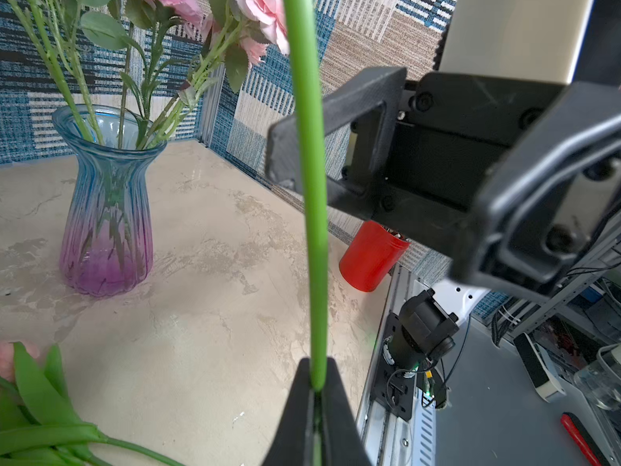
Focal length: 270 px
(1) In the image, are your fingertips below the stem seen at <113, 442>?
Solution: no
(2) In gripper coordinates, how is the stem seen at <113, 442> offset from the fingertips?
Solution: 8.2 inches left, then 8.6 inches down, then 3.2 inches forward
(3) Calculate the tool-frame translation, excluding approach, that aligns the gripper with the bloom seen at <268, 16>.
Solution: 1.8 inches left, then 5.3 inches up
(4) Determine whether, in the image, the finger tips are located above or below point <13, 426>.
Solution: above
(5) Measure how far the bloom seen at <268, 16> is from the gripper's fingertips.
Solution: approximately 10.6 inches
